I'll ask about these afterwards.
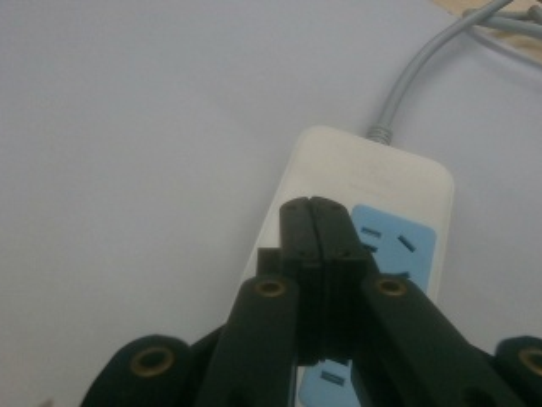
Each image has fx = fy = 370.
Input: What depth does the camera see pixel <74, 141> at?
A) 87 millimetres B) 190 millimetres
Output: B)
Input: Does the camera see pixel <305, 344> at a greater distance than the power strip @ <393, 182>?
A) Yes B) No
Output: B)
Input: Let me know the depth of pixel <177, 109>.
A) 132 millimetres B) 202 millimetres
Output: B)
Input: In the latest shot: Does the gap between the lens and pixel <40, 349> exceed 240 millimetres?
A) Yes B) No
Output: B)
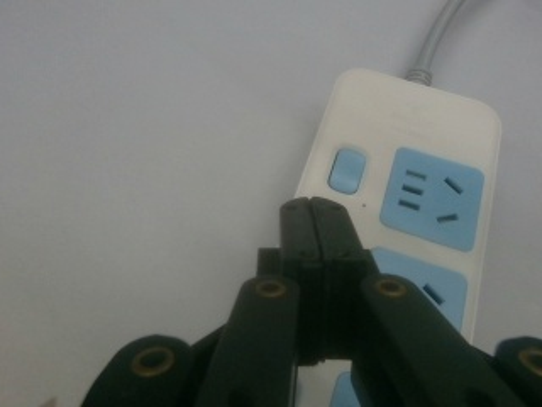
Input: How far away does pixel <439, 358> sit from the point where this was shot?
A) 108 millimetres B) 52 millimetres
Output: B)
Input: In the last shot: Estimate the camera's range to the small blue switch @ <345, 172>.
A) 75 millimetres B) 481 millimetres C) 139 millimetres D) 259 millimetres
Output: C)
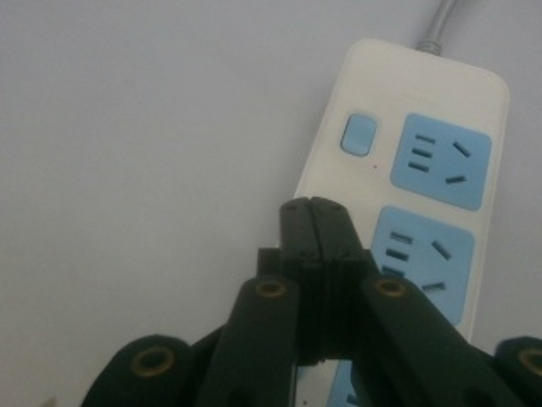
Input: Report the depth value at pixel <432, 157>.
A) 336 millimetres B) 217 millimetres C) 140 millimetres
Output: C)
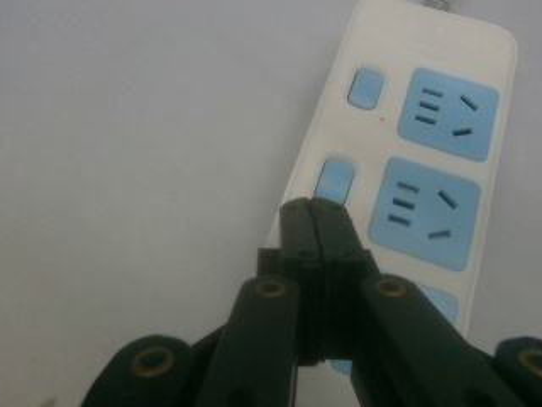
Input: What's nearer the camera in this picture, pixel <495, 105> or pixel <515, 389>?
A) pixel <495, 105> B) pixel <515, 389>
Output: B)
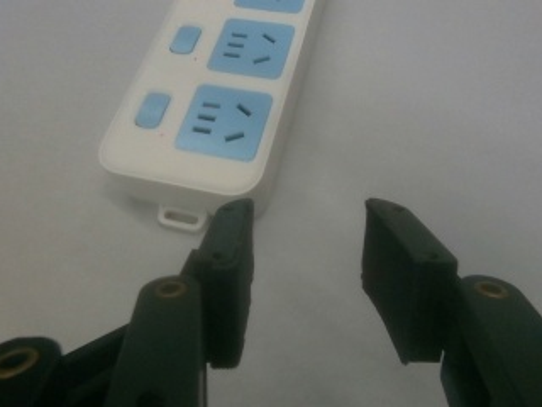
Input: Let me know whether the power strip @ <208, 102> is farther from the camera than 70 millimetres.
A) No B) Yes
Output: B)
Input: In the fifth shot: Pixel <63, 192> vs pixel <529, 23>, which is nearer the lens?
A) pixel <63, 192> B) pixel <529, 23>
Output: A)
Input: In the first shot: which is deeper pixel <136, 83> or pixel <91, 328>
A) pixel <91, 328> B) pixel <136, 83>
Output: B)
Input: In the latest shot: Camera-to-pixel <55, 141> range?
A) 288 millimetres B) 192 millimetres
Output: B)
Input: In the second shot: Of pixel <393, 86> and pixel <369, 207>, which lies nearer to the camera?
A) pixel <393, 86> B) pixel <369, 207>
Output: B)
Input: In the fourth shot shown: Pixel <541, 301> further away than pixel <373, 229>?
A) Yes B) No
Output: A)
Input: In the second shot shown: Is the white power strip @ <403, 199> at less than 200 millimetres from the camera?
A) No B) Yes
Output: B)
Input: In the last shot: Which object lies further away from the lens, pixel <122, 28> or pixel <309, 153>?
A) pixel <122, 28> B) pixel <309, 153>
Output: A)
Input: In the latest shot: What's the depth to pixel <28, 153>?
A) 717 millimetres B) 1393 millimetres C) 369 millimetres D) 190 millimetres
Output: D)
